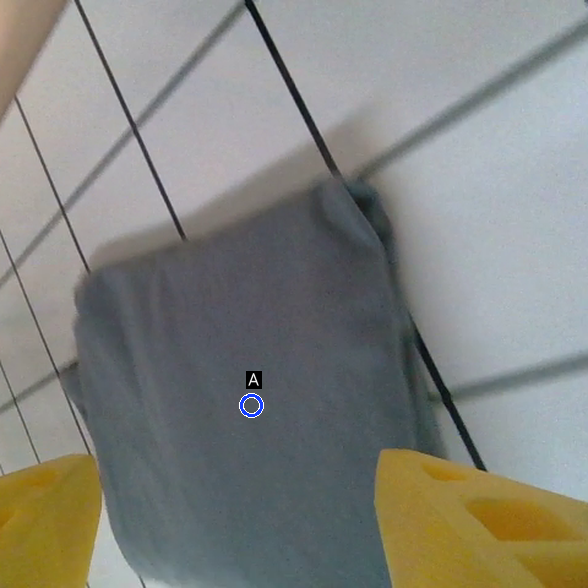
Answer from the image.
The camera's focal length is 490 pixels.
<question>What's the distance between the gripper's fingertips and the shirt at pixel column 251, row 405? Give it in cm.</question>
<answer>15.1</answer>
